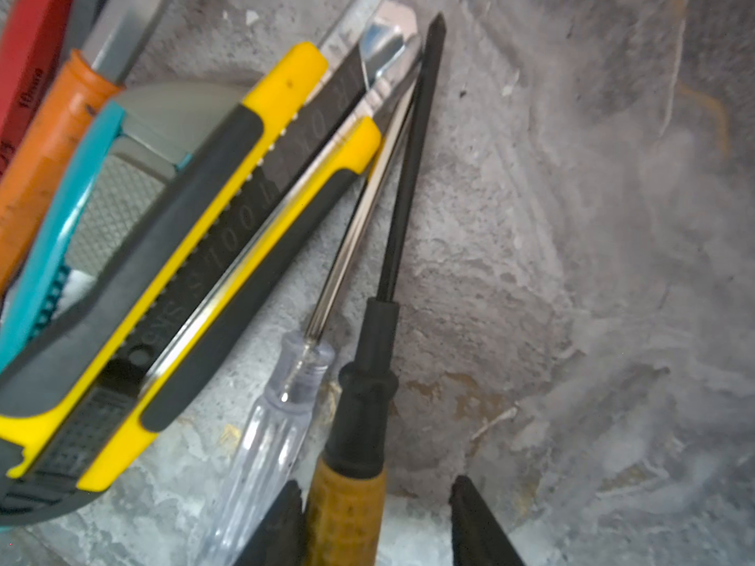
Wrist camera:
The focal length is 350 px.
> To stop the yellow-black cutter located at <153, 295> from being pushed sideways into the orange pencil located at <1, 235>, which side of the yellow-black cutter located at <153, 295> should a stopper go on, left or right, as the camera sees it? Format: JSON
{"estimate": "left"}
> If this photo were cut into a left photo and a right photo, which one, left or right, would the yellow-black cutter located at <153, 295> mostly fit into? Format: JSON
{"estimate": "left"}
